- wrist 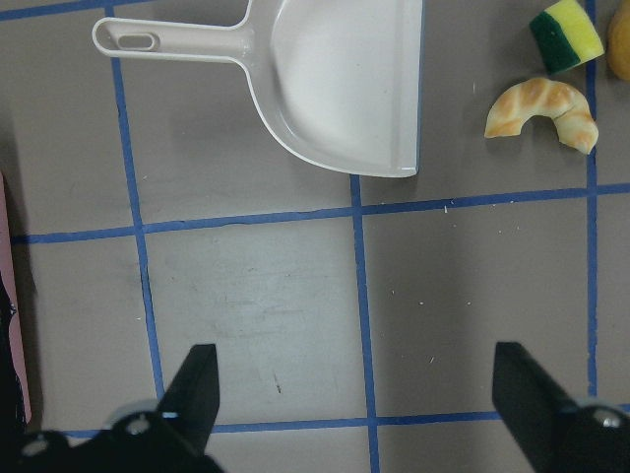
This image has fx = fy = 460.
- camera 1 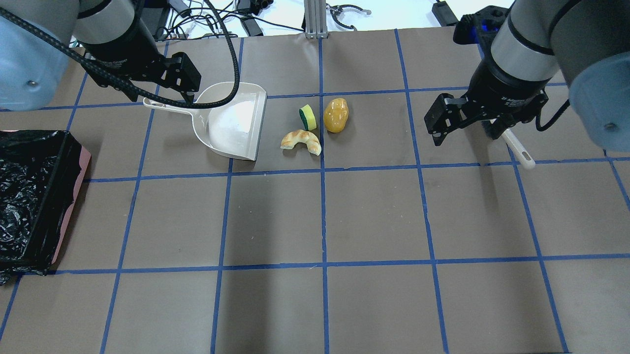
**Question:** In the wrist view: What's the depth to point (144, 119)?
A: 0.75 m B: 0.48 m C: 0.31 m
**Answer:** B: 0.48 m

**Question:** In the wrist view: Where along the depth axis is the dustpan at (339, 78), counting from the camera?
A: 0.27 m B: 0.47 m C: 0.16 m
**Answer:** B: 0.47 m

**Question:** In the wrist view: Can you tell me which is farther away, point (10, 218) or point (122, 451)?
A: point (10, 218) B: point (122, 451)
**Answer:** A: point (10, 218)

